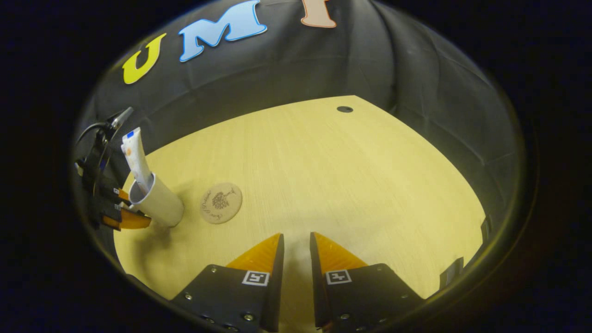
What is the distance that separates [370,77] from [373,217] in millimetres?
639

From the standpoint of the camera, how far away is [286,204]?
231 millimetres

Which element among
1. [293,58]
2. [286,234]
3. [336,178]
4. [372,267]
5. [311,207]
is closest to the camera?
[372,267]

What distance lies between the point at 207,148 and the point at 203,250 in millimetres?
325

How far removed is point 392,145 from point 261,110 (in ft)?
1.595

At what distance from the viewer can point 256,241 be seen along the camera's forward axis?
0.189 m

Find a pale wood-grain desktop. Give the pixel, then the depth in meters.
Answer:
(351, 185), 0.244 meters

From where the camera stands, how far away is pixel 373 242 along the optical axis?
167 mm

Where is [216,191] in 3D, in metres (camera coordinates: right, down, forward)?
(-0.157, 0.048, 0.257)

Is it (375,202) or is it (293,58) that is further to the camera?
(293,58)

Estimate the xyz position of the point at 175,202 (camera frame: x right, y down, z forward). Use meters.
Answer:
(-0.245, 0.075, 0.218)

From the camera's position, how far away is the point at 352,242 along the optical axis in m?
0.174

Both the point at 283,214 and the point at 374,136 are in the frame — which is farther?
the point at 374,136

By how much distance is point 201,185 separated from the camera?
277 millimetres

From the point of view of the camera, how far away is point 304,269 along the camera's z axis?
15.3cm

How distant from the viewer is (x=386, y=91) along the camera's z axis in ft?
1.659

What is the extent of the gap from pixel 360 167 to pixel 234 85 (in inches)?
20.84

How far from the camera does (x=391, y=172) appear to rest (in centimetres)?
25.1
